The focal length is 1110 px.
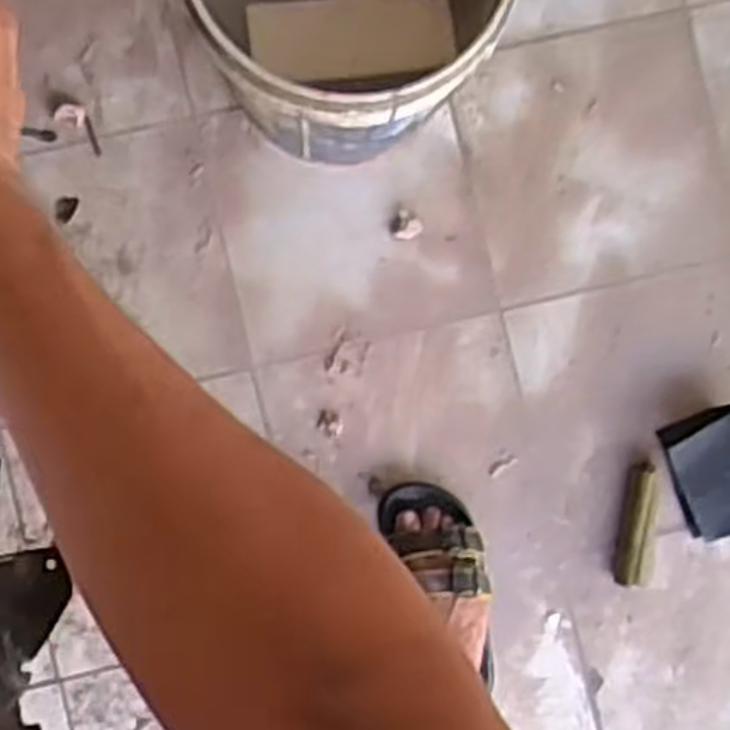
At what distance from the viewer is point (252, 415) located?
1.242 metres

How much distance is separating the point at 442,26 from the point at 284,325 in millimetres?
381

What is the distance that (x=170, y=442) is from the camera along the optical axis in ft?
1.100

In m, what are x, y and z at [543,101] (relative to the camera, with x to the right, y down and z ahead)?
(0.208, -0.304, 1.306)

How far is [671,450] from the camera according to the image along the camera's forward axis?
1.257 meters

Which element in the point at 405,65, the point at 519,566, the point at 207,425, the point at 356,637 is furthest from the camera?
the point at 519,566

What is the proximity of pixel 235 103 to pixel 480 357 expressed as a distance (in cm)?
40.3

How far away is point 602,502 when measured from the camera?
1.256 m

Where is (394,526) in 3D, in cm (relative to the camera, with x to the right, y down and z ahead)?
(3.3, 18.3, 123.5)

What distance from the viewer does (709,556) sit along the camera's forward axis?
1.254m

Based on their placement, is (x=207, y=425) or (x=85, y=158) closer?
(x=207, y=425)

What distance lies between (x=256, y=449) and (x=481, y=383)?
946 millimetres

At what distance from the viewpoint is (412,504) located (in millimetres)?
1247

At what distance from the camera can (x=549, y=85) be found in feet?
4.294

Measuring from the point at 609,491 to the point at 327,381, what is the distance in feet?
1.135

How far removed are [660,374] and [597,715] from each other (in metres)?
0.398

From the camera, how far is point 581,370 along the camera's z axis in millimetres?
1275

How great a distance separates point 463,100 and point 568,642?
2.088 feet

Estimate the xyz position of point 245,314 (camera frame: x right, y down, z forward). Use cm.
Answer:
(-13.5, -5.6, 125.4)

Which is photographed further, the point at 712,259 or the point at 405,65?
the point at 712,259

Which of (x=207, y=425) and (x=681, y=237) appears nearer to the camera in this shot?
(x=207, y=425)

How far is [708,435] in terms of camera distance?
49.06 inches

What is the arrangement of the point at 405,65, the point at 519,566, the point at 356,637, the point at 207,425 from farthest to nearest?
1. the point at 519,566
2. the point at 405,65
3. the point at 207,425
4. the point at 356,637
